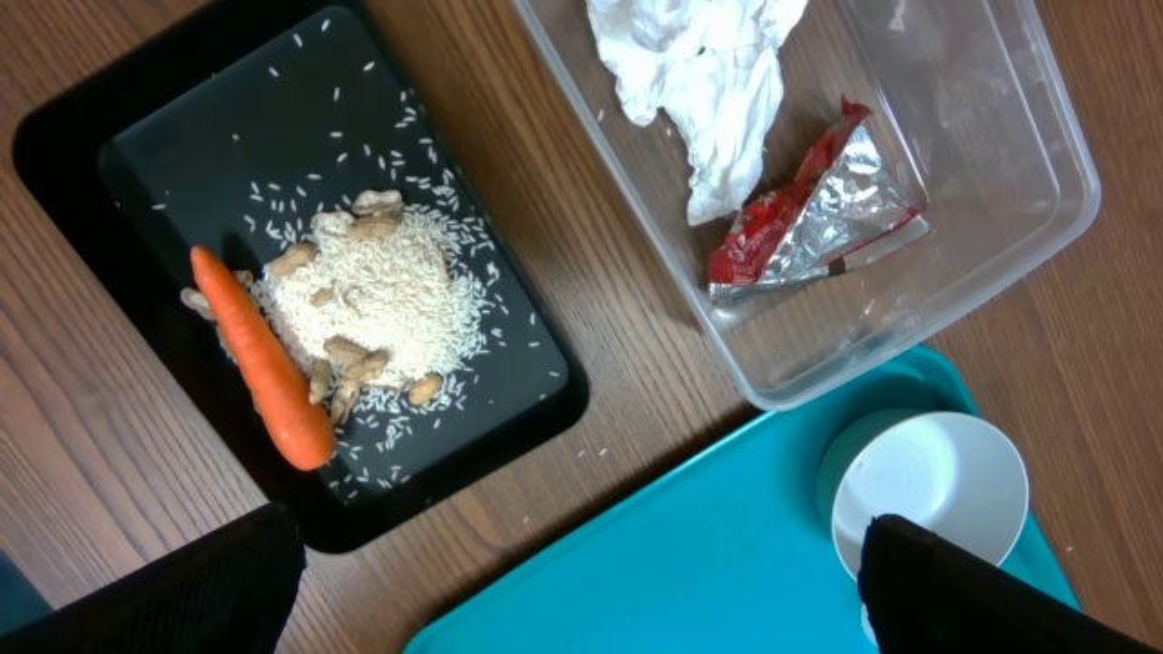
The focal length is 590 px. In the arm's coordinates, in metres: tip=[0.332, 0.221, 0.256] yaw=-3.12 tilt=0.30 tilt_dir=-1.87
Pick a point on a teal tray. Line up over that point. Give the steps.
Teal tray: at (700, 571)
Going straight down, the gripper lands at: (539, 309)
Gap right in the picture: about 0.105 m
Gap up in the picture: about -0.175 m
Picture right, in the arm's axes = (cos(yaw), sin(yaw)) = (cos(-3.12), sin(-3.12)) = (-1.000, -0.022)
Picture up, in the arm's axes = (-sin(yaw), cos(yaw)) = (0.022, -1.000)
Move = gap right * picture right + gap up * picture up = 0.105 * (-1.000, -0.022) + (-0.175) * (0.022, -1.000) = (-0.109, 0.173) m
New position = tip + move = (0.332, 0.221) + (-0.109, 0.173) = (0.223, 0.394) m
Distance to move = sqrt((-0.109)^2 + 0.173^2) = 0.204 m
Lined up already (within 0.02 m)? 0.204 >= 0.02, so no
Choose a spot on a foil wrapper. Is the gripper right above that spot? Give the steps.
Foil wrapper: at (825, 226)
Going straight down, the gripper lands at: (539, 309)
Gap right in the picture: about 0.150 m
Gap up in the picture: about 0.051 m
Picture right, in the arm's axes = (cos(yaw), sin(yaw)) = (cos(-3.12), sin(-3.12)) = (-1.000, -0.022)
Picture up, in the arm's axes = (-sin(yaw), cos(yaw)) = (0.022, -1.000)
Move = gap right * picture right + gap up * picture up = 0.150 * (-1.000, -0.022) + 0.051 * (0.022, -1.000) = (-0.149, -0.054) m
New position = tip + move = (0.332, 0.221) + (-0.149, -0.054) = (0.183, 0.167) m
Distance to move = sqrt((-0.149)^2 + (-0.054)^2) = 0.158 m
Lined up (within 0.02 m)? 0.158 >= 0.02, so no
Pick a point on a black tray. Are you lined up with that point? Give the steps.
Black tray: at (208, 117)
Going straight down, the gripper lands at: (539, 309)
Gap right in the picture: about -0.179 m
Gap up in the picture: about 0.106 m
Picture right, in the arm's axes = (cos(yaw), sin(yaw)) = (cos(-3.12), sin(-3.12)) = (-1.000, -0.022)
Picture up, in the arm's axes = (-sin(yaw), cos(yaw)) = (0.022, -1.000)
Move = gap right * picture right + gap up * picture up = -0.179 * (-1.000, -0.022) + 0.106 * (0.022, -1.000) = (0.181, -0.102) m
New position = tip + move = (0.332, 0.221) + (0.181, -0.102) = (0.513, 0.119) m
Distance to move = sqrt(0.181^2 + (-0.102)^2) = 0.208 m
Lined up (within 0.02 m)? 0.208 >= 0.02, so no
